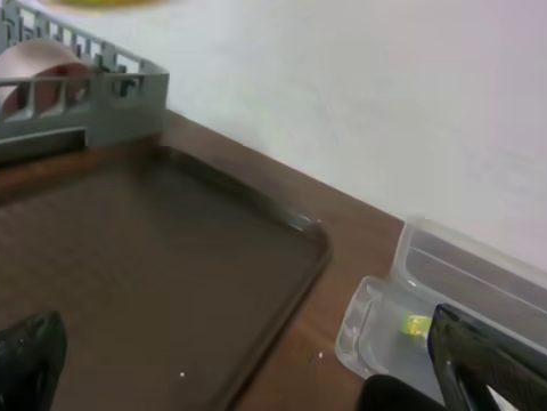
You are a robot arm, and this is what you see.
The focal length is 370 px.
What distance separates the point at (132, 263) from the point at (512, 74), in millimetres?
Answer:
Estimated: 505 mm.
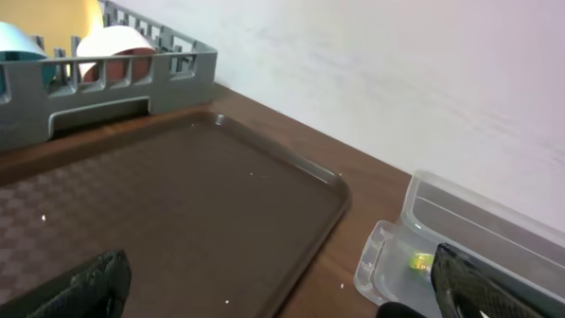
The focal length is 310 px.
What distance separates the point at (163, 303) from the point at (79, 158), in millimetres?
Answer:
Estimated: 223 mm.
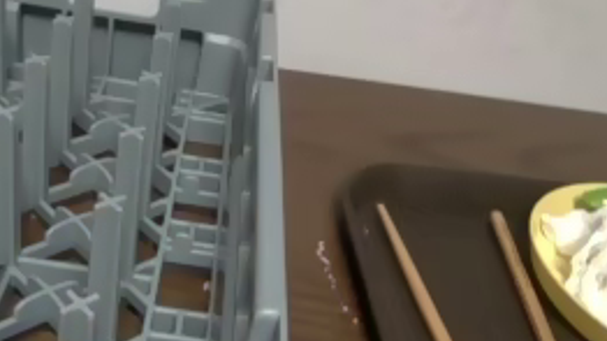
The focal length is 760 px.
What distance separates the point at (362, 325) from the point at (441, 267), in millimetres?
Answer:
Estimated: 73 mm.
